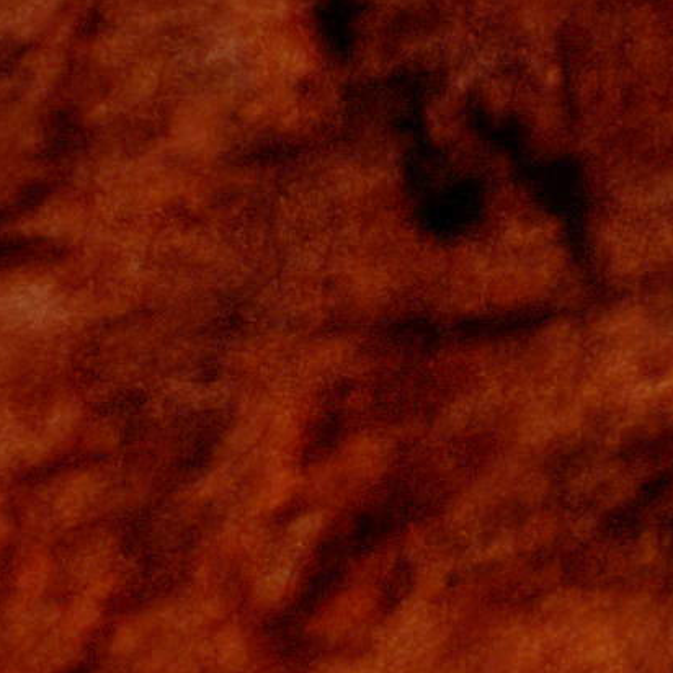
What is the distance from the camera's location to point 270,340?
1474 millimetres

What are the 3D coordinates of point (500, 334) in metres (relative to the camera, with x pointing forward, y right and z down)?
(1.53, 0.49, -0.01)

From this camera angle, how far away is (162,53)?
1458 millimetres

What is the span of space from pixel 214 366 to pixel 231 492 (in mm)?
356

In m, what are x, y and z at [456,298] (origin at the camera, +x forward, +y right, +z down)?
(1.51, 0.35, -0.11)

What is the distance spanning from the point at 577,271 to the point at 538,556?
2.85ft

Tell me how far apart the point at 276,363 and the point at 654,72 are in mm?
1431

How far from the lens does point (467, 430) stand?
153cm

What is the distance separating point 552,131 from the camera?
152 cm

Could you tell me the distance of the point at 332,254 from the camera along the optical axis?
1.48 meters

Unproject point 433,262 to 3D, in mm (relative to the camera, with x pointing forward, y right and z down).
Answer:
(1504, 285, -216)

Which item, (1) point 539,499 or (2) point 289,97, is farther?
(1) point 539,499

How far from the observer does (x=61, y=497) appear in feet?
4.73

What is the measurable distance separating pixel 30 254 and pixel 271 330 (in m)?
0.66

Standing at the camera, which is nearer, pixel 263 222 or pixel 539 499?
pixel 263 222

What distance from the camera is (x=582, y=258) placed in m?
1.54

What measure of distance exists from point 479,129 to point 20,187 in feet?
4.17

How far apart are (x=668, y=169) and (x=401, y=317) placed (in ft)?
3.12

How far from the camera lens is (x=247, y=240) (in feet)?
4.79

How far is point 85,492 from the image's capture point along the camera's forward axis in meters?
1.45
